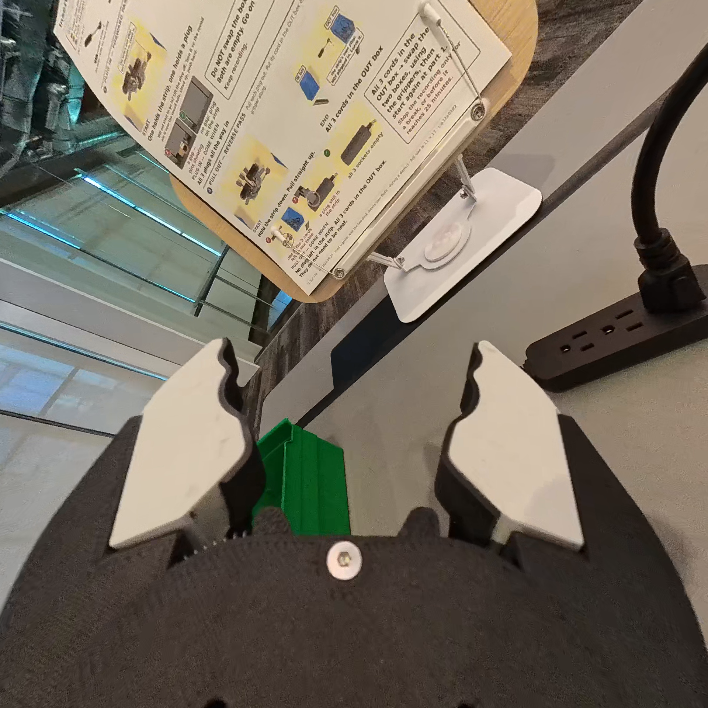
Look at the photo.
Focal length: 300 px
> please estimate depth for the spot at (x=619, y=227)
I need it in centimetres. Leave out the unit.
26.3
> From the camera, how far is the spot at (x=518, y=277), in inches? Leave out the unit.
12.6
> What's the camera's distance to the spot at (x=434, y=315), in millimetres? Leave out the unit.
399
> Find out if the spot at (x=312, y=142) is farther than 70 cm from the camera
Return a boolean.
False
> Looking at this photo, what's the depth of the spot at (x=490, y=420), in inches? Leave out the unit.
3.2
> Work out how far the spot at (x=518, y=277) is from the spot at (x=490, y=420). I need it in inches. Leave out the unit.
11.6
